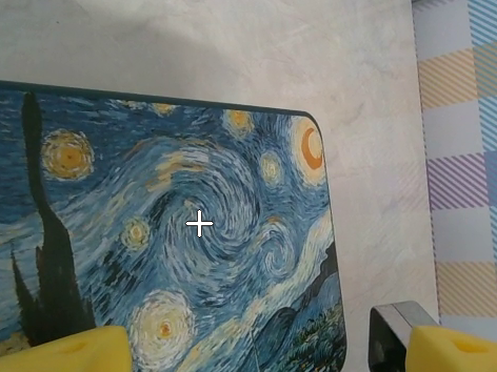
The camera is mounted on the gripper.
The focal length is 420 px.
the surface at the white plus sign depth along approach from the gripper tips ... 4.7 centimeters.
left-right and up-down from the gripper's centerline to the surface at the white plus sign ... 2.2 centimeters left, 0.5 centimeters up.
